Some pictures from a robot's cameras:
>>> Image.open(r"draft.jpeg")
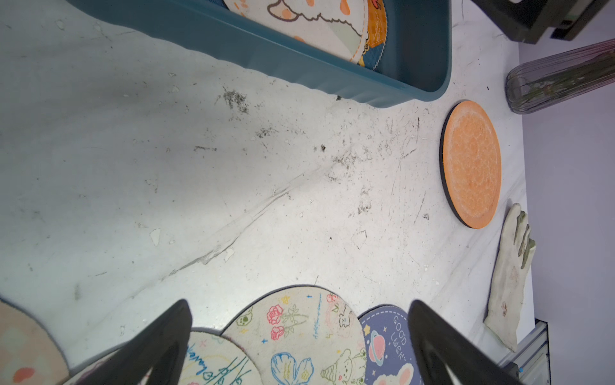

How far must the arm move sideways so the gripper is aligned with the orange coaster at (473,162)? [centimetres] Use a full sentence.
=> Relative to the jaws, the side-to-side position of the orange coaster at (473,162) is 31 centimetres to the right.
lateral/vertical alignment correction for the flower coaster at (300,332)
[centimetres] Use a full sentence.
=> The sideways and vertical offset from the gripper's axis to the flower coaster at (300,332) is 0 centimetres to the left and 12 centimetres down.
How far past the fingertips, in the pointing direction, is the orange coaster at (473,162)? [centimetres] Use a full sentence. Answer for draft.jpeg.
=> Along the gripper's pointing direction, the orange coaster at (473,162) lies ahead of the fingertips by 31 centimetres.
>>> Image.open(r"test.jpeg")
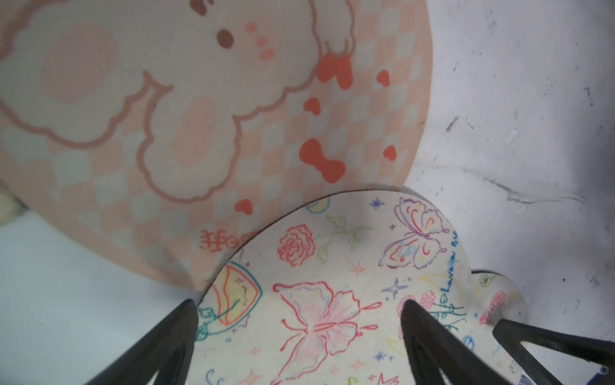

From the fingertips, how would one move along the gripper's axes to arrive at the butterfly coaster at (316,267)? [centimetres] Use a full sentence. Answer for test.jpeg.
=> Your fingertips get to the butterfly coaster at (316,267) if you move the hand 1 centimetre to the right, 0 centimetres up and 2 centimetres forward.
